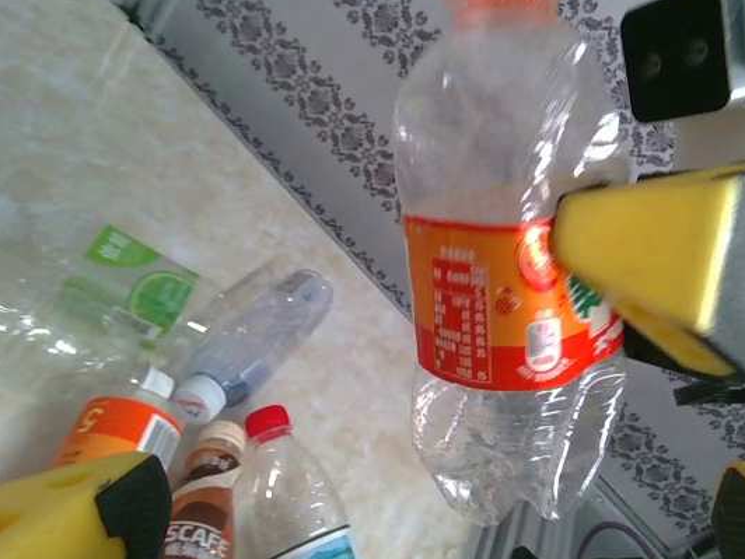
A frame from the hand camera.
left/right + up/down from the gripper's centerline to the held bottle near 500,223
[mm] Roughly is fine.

Right: 13 millimeters, up: 30 millimeters

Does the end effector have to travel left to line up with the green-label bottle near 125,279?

Yes

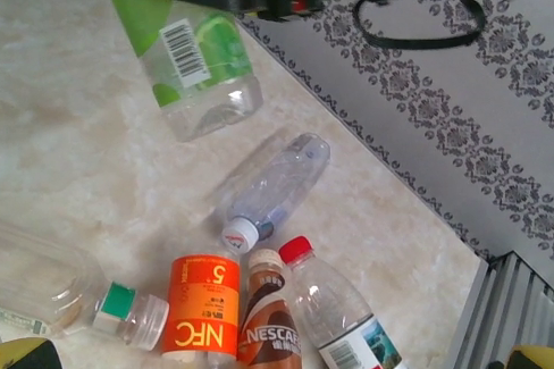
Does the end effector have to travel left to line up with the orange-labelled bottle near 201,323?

Yes

